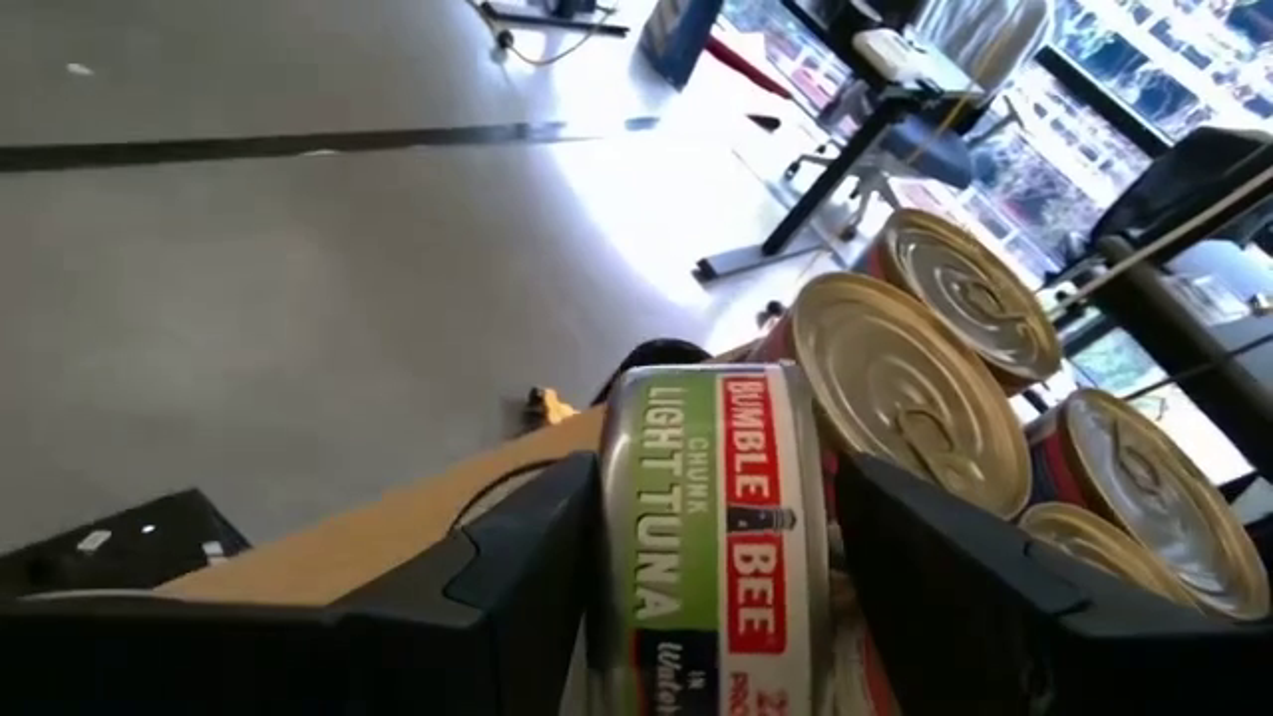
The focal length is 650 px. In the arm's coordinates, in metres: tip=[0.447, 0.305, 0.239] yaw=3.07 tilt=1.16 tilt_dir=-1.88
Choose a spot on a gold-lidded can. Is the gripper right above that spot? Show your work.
Gold-lidded can: pixel (925, 257)
Spot straight below the gripper: (701, 476)
Error right in the image ≈ 0.118 m
Error up in the image ≈ 0.142 m
Image right, in the arm's axes = (cos(yaw), sin(yaw)) = (cos(3.07), sin(3.07)) = (-0.997, 0.072)
Image up, in the arm's axes = (-sin(yaw), cos(yaw)) = (-0.072, -0.997)
Move = error right × image right + error up × image up = 0.118 × (-0.997, 0.072) + 0.142 × (-0.072, -0.997) = (-0.128, -0.133) m
Target = tip + move = (0.447, 0.305) + (-0.128, -0.133) = (0.319, 0.172) m
Distance to move = √((-0.128)² + (-0.133)²) = 0.185 m
Lined up (within 0.02 m)? 0.185 ≥ 0.02, so no
